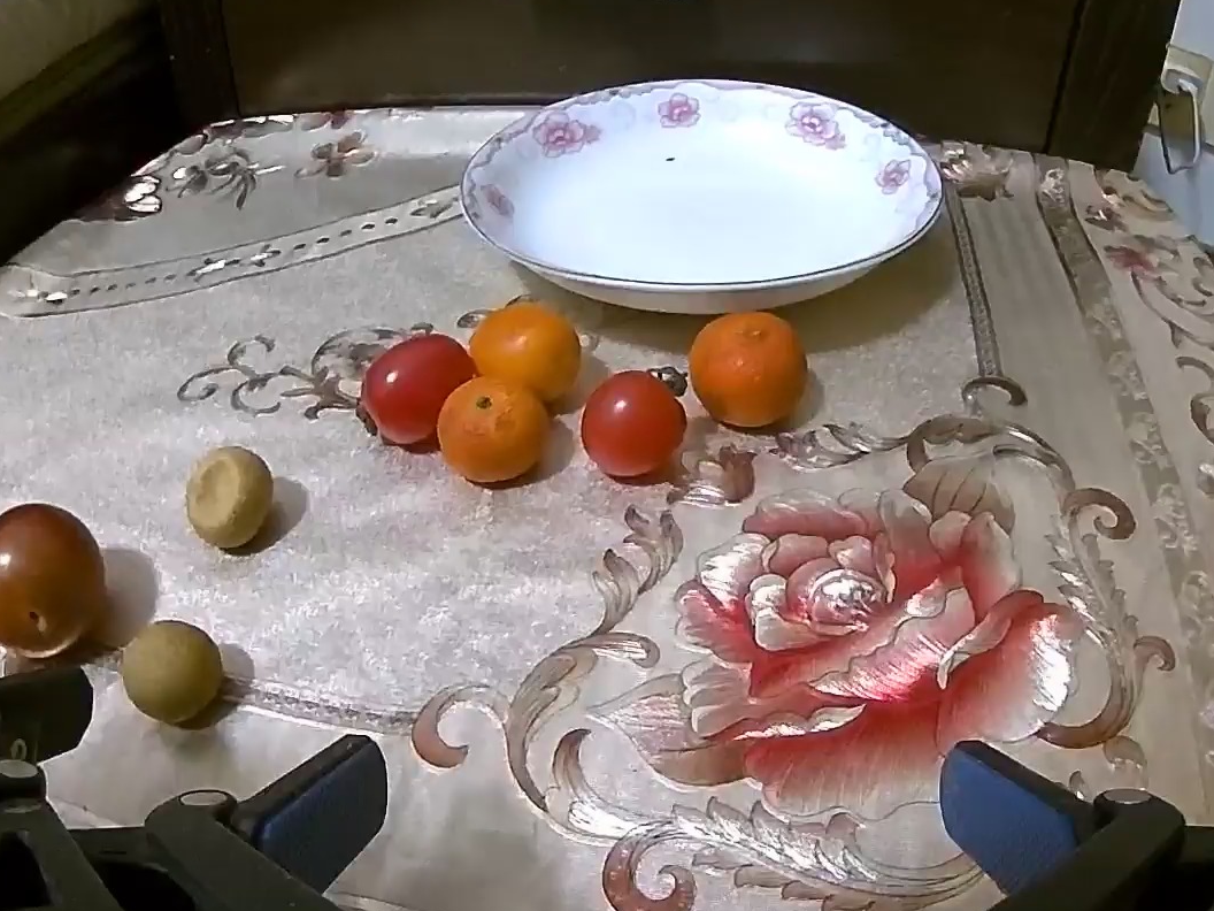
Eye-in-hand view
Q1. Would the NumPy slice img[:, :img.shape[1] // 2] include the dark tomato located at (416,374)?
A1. Yes.

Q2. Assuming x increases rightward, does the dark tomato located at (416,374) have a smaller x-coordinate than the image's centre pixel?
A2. Yes.

